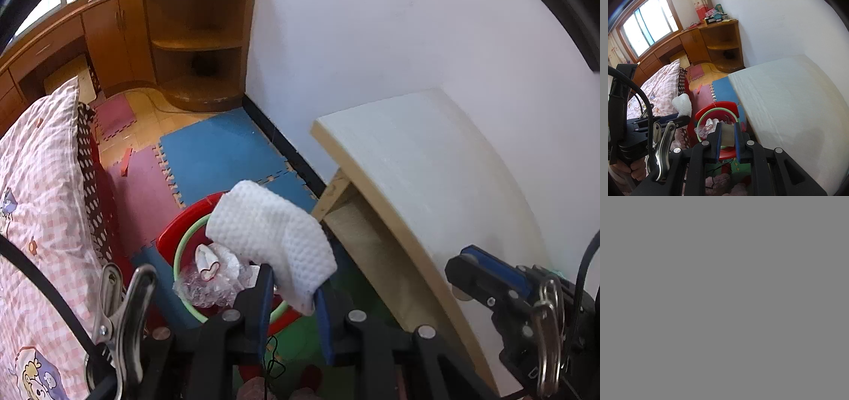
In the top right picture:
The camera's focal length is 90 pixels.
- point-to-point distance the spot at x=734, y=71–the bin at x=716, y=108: 101.7 cm.
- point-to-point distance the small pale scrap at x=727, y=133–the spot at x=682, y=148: 59.0 cm.
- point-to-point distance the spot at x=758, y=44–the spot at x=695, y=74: 133.1 cm.
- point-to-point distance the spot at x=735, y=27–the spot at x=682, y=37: 105.7 cm.
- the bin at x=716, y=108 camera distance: 56.3 cm.
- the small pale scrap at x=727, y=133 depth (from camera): 11.8 cm.
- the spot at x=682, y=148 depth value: 52.3 cm.
